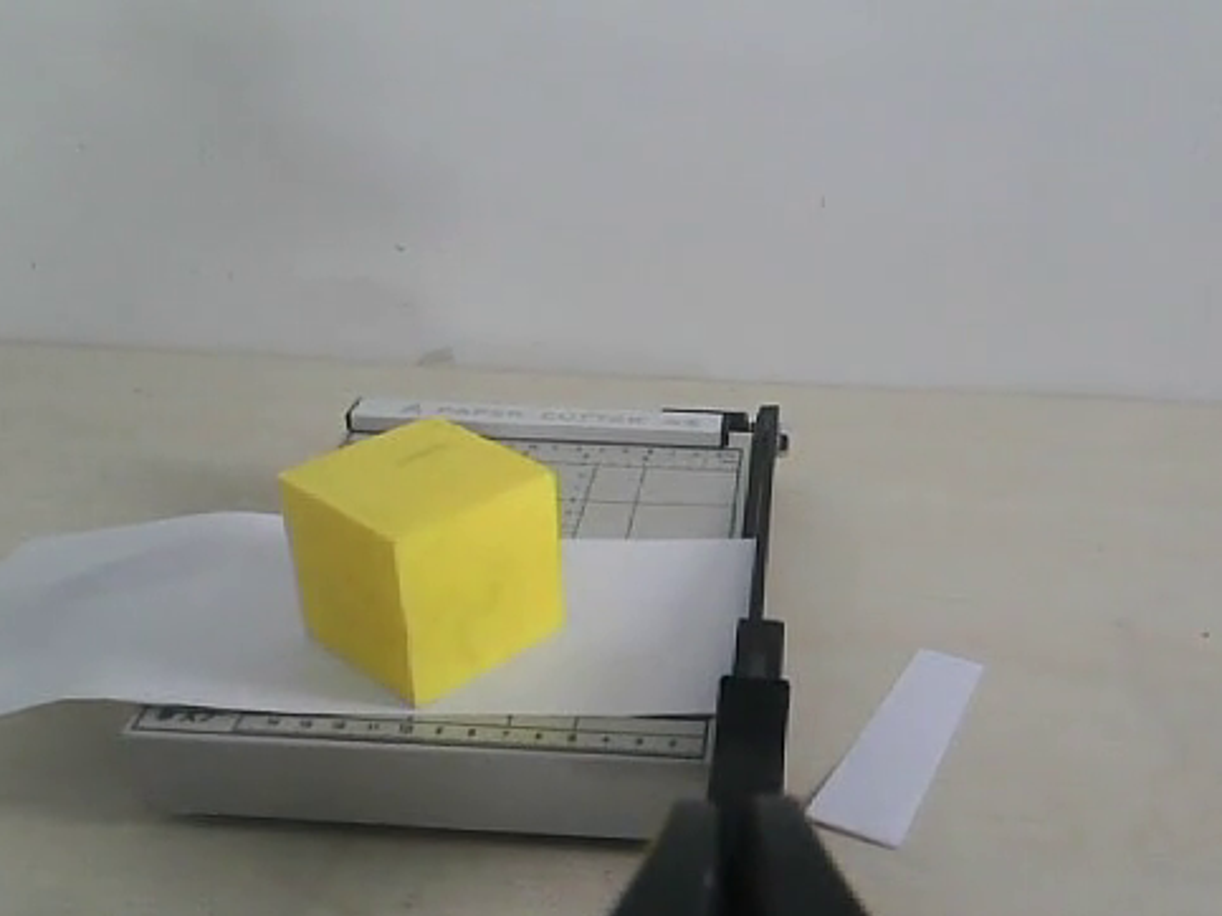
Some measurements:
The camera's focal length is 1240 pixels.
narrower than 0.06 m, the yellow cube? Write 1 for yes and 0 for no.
0
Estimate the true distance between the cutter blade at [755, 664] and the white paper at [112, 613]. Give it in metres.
Roughly 0.224 m in a straight line.
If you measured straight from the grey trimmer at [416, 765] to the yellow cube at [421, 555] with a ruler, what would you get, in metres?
They're about 0.064 m apart.
